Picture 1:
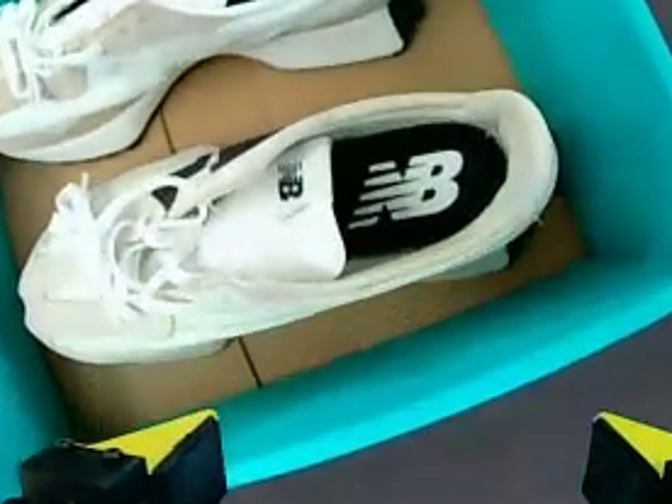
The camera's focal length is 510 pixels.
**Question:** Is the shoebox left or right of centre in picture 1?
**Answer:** left

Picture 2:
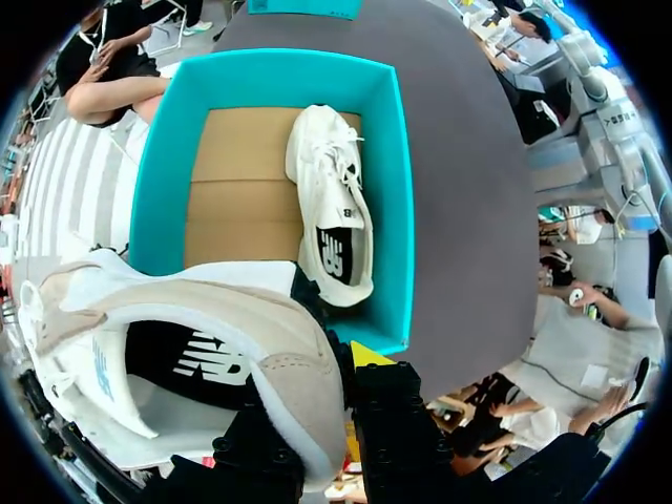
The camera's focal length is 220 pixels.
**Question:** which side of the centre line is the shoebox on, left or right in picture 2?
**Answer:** left

